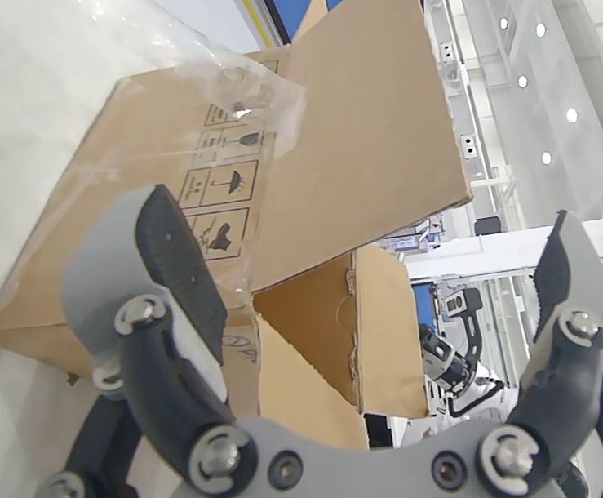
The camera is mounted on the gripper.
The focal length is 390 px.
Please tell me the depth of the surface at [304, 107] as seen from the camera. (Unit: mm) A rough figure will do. 245 millimeters
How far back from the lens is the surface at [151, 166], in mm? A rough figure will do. 276 millimeters
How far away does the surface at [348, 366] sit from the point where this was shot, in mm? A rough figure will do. 483 millimeters
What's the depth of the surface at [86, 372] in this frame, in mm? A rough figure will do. 288 millimeters
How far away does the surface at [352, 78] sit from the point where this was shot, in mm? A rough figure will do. 226 millimeters
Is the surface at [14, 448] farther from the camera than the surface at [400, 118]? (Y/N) Y
